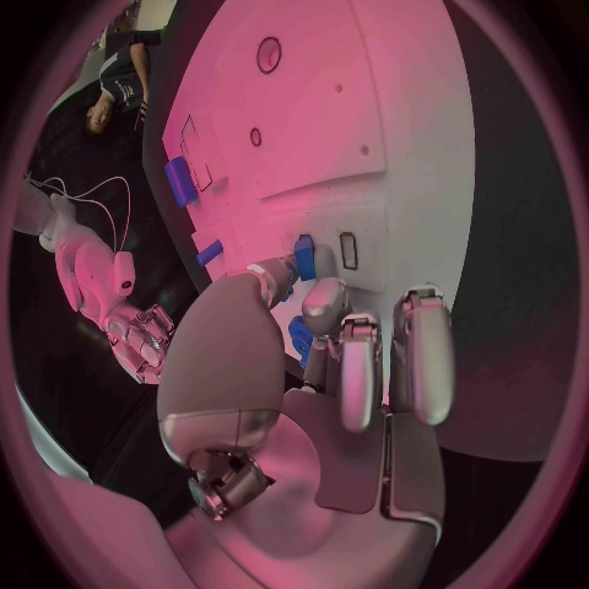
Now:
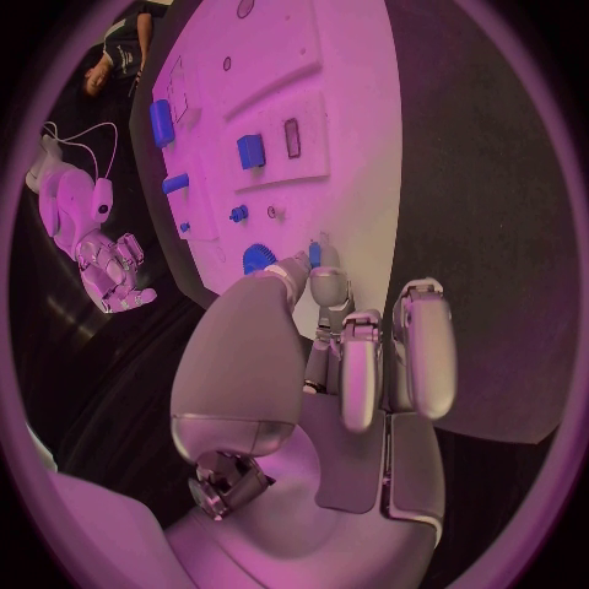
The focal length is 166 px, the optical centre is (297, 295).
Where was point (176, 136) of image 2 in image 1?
[200, 197]
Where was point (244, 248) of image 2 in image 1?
[290, 316]
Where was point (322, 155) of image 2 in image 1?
[380, 274]
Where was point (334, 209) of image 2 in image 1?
[386, 313]
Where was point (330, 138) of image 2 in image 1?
[389, 254]
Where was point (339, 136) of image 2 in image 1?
[399, 255]
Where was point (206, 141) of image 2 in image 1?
[239, 213]
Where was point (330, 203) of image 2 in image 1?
[383, 307]
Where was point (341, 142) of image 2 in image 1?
[400, 261]
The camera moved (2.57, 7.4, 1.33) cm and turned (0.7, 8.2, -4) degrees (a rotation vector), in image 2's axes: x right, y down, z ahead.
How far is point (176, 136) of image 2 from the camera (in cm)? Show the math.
Same point in image 1: (200, 197)
Lens distortion: too large to triangulate
Depth by eye ≈ 17.7 cm
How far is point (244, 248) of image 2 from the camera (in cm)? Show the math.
Same point in image 1: (290, 316)
Lens distortion: too large to triangulate
Depth by eye ≈ 21.2 cm
